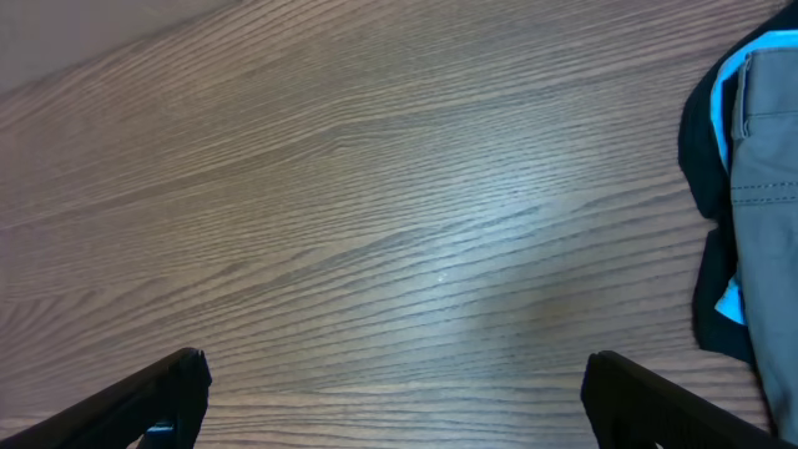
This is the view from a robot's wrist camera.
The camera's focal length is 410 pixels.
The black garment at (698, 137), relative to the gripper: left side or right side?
right
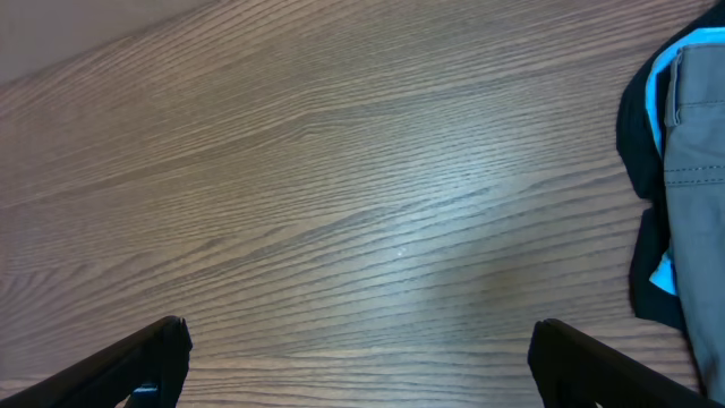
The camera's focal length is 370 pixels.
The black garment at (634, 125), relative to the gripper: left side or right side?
right
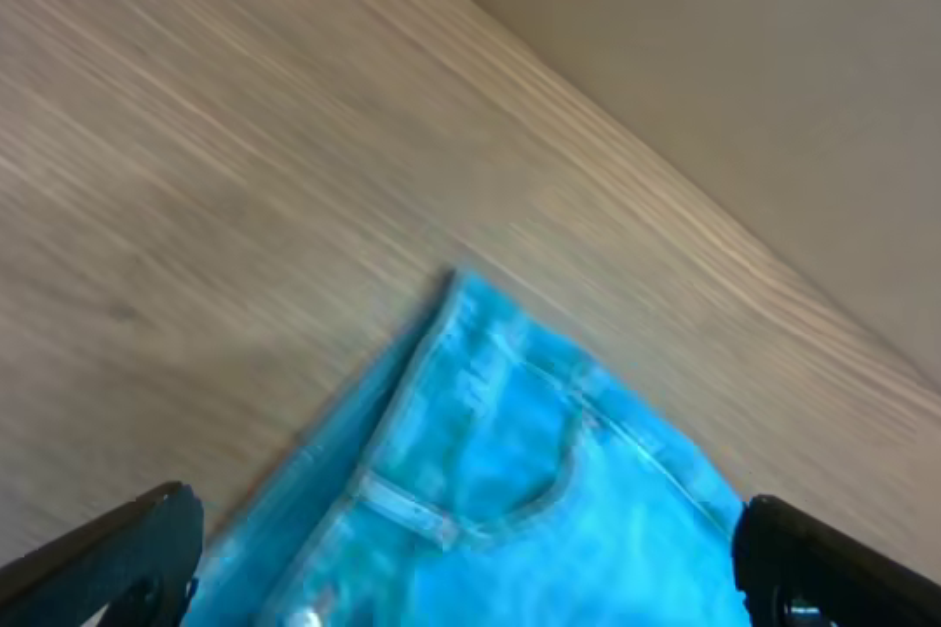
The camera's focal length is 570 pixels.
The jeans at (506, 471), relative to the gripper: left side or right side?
right
